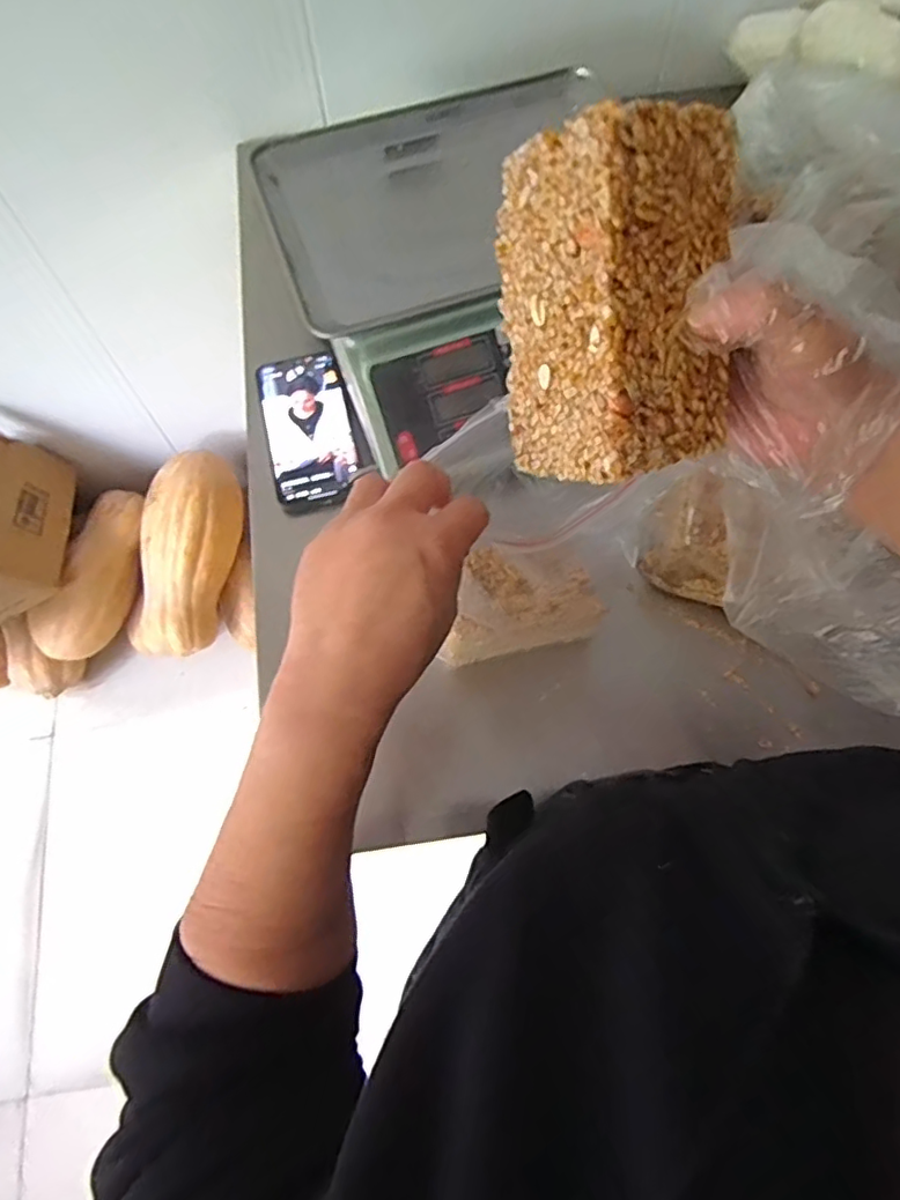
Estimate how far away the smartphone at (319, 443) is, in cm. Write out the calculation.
Opposite edges: (298, 357), (328, 506)
True span parallel to the image plane ≈ 14.0 cm
Apparent span = sqrt((328 - 298)^2 + (506 - 357)^2) = 152 px
Focal length ≈ 660 px
Depth = focal length * true span / apparent span = 660 * 14.0 / 152 = 60.8 cm
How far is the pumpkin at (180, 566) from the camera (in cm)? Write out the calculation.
Opposite edges: (200, 450), (179, 657)
True span parallel to the image plane ≈ 37.5 cm
Apparent span = sqrt((200 - 179)^2 + (657 - 450)^2) = 208 px
Depth = focal length * true span / apparent span = 660 * 37.5 / 208 = 119.0 cm
